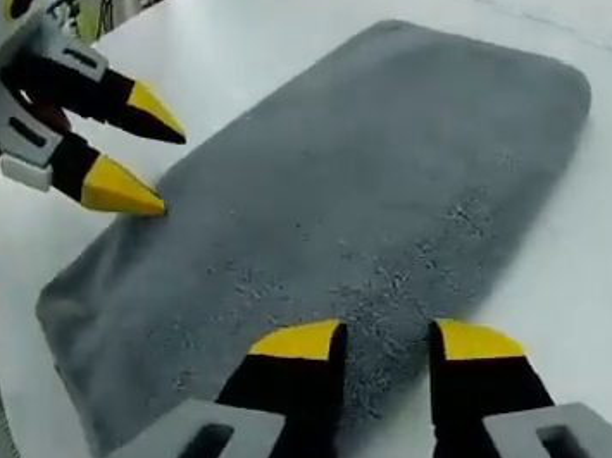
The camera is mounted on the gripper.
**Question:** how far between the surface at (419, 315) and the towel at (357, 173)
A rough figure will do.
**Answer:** 0.08 m

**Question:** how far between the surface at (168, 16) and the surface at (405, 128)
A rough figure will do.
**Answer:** 0.47 m

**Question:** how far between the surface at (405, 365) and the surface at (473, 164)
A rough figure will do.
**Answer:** 0.11 m

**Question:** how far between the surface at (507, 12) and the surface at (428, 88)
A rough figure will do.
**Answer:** 0.17 m

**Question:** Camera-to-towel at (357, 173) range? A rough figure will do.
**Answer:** 0.19 m

